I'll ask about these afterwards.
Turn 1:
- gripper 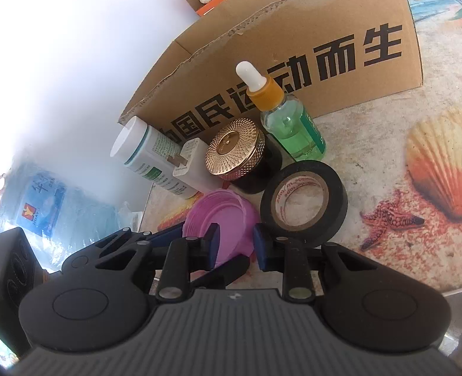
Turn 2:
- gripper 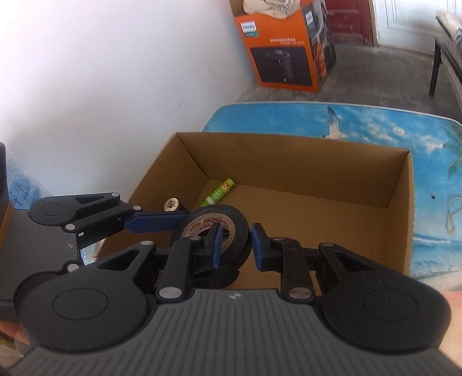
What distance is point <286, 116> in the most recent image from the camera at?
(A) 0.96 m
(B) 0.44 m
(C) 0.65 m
B
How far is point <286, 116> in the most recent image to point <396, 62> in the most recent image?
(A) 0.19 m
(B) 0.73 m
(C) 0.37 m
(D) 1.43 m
D
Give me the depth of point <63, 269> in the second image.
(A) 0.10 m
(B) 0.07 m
A
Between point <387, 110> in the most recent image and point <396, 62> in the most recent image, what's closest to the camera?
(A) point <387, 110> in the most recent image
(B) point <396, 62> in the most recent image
A
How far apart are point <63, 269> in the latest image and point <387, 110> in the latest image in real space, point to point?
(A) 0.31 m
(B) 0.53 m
B
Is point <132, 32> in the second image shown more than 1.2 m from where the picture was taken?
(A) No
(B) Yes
A
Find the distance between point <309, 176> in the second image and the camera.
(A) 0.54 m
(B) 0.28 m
B
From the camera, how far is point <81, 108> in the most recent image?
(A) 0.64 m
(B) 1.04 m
A
